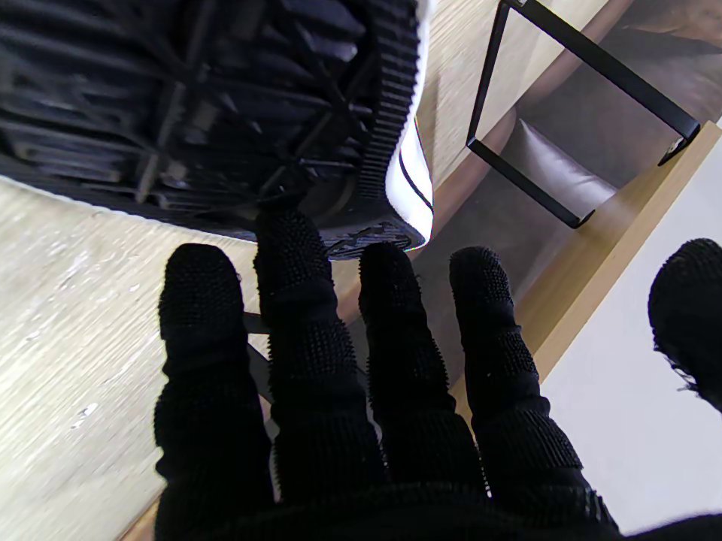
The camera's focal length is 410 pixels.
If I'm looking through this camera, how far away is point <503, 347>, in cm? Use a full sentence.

Seen from the camera, point <503, 347> lies at a depth of 10.7 centimetres.

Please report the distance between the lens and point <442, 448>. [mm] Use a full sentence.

Seen from the camera, point <442, 448> lies at a depth of 92 millimetres.

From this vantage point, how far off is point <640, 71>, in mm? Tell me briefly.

In camera coordinates, point <640, 71> has a depth of 489 millimetres.

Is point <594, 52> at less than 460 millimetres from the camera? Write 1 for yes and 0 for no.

1

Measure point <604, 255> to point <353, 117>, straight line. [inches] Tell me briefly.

Point <604, 255> and point <353, 117> are 8.4 inches apart.

